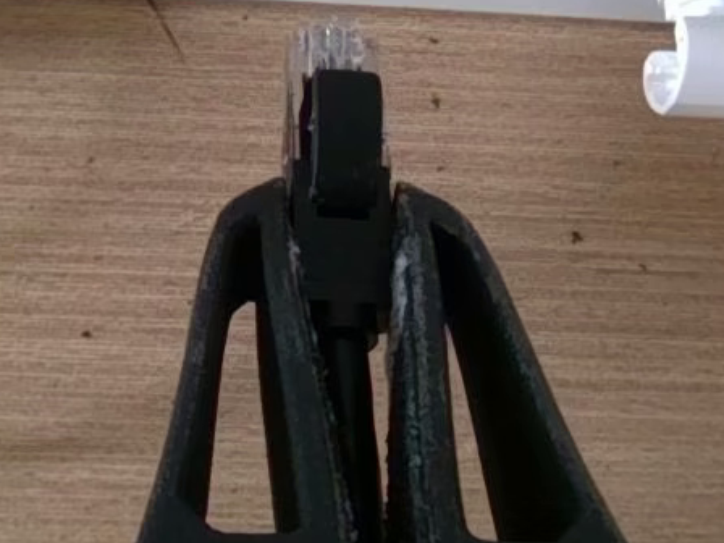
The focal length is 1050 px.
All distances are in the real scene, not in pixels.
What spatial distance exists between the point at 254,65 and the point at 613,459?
0.252 feet

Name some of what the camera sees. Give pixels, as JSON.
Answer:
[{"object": "ethernet cable", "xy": [338, 139]}]

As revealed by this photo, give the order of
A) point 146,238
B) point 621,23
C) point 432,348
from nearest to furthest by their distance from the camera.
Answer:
point 432,348, point 146,238, point 621,23

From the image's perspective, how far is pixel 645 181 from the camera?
16.1 centimetres

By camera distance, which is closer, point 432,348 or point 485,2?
point 432,348

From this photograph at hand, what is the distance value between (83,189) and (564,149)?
0.235ft

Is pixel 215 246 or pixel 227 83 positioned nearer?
pixel 215 246

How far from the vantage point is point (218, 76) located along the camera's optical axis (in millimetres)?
157

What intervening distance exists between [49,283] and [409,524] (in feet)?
0.26

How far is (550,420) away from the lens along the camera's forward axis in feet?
0.31

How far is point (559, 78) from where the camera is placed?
0.17 m

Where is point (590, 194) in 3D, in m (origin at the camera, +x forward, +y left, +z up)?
(0.159, -0.033, 0.011)

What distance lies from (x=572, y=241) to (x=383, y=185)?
0.05 meters

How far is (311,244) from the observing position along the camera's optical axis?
115mm

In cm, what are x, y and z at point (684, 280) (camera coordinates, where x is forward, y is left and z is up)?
(15.6, -4.5, -0.1)

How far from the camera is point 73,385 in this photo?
14.2 cm

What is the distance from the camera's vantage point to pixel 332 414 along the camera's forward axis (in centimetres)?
10.0

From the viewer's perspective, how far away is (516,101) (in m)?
0.16
